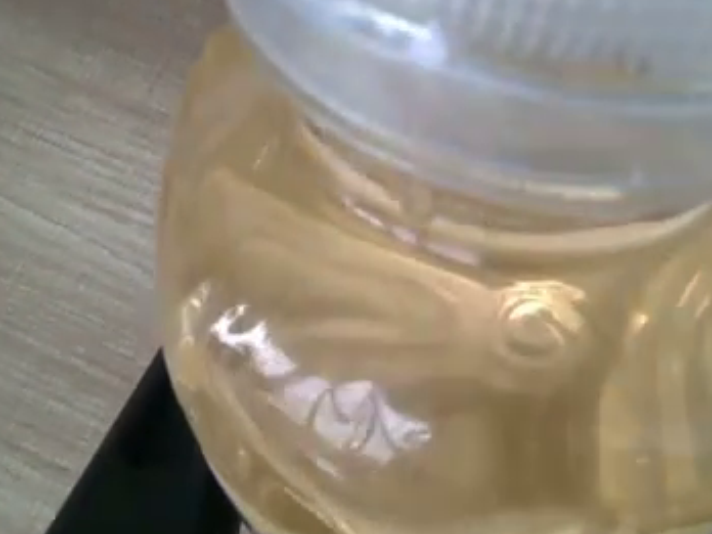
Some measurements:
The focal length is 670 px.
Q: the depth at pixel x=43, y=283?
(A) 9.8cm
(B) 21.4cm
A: (B) 21.4cm
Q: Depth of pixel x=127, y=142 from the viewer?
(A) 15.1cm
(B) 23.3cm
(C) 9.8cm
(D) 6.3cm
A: (B) 23.3cm
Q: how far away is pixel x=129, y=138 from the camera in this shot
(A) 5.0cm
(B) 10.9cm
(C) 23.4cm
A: (C) 23.4cm
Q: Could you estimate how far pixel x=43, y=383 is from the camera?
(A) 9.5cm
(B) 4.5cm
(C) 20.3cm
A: (C) 20.3cm
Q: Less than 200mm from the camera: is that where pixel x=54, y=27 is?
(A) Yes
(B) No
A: (B) No
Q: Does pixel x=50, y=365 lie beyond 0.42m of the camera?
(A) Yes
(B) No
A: (B) No
